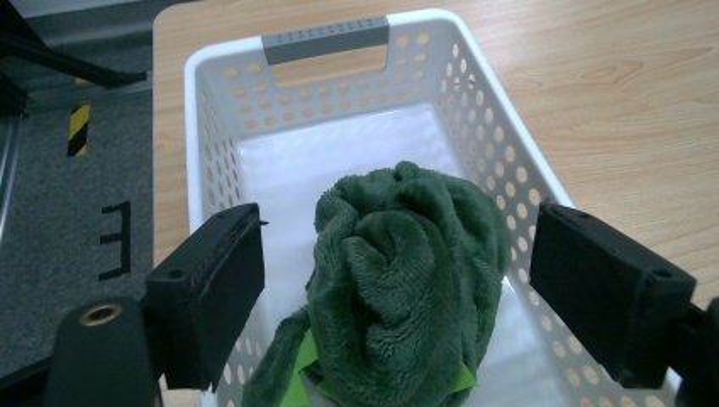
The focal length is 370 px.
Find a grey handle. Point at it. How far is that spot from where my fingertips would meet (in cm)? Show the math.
Where the fingertips would meet: pixel (391, 228), depth ~ 11.4 cm
Grey handle: pixel (328, 39), depth ~ 22.8 cm
Ahead = object depth - fingertip depth = 22.8 - 11.4 = 11.4 cm
Right of the fingertips ~ -2.9 cm
Down from the fingertips ~ -10.9 cm
Straight-line distance = sqrt(ahead**2 + right**2 + down**2) = sqrt(11.4**2 + (-2.9)**2 + (-10.9)**2) = 16.0 cm
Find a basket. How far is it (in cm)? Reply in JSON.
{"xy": [212, 153], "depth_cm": 20.7}
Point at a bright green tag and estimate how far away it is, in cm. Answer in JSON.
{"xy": [306, 356], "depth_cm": 15.8}
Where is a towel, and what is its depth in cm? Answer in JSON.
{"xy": [407, 280], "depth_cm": 12.8}
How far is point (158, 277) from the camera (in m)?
0.064
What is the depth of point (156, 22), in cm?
34.4
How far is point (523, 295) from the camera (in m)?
0.219
